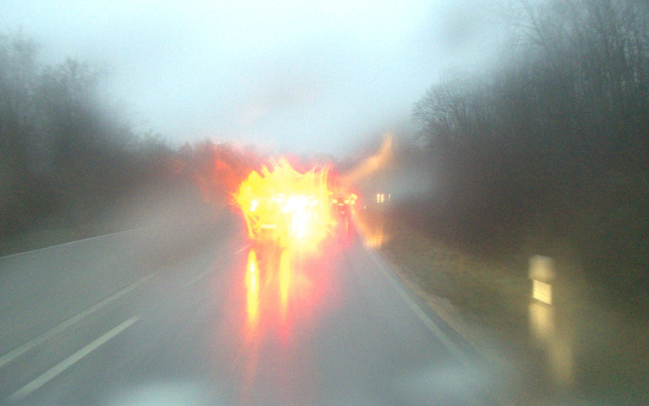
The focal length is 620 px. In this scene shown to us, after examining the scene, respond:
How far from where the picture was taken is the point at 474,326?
8.12 m

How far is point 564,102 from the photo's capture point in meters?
21.5

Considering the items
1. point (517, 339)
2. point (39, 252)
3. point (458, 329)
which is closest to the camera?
point (517, 339)

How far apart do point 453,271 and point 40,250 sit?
1063cm

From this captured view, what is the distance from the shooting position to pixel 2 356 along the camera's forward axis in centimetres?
589

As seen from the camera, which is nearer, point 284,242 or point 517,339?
point 517,339

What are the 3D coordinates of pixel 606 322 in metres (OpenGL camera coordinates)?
(3.86, -1.56, -8.50)

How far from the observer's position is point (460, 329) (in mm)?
7936

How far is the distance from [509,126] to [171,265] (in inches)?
553

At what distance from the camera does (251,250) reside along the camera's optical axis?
20.9 meters

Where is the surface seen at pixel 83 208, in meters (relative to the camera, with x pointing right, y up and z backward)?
(-13.71, -0.30, -34.91)

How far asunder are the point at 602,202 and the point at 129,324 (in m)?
12.5

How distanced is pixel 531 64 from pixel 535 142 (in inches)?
177

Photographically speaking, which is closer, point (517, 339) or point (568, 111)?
point (517, 339)

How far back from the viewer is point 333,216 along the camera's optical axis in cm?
5730

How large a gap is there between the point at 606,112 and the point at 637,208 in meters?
9.65

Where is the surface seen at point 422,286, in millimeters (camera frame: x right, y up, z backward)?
(1770, -1438, -11138)

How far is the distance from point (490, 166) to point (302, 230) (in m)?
10.2

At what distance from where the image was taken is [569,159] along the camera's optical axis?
17021mm

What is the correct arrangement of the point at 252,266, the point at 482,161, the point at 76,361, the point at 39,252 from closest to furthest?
the point at 76,361, the point at 39,252, the point at 252,266, the point at 482,161

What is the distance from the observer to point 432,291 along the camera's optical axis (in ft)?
35.6

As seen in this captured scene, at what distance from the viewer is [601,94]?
70.3 feet
